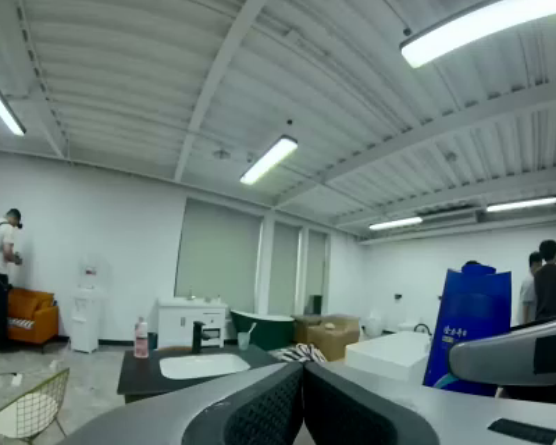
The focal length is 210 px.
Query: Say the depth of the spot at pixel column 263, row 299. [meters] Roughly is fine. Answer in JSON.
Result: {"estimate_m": 3.9}
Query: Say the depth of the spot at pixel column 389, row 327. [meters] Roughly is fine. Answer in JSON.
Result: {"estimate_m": 4.3}
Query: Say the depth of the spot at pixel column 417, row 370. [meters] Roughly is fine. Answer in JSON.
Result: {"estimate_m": 1.3}
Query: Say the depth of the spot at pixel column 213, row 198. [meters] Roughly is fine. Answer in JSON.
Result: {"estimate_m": 3.9}
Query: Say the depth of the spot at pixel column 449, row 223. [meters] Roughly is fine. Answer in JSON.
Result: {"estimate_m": 3.6}
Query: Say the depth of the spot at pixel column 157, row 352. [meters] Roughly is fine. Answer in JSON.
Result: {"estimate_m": 0.9}
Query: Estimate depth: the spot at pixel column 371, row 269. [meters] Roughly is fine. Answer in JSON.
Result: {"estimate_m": 5.1}
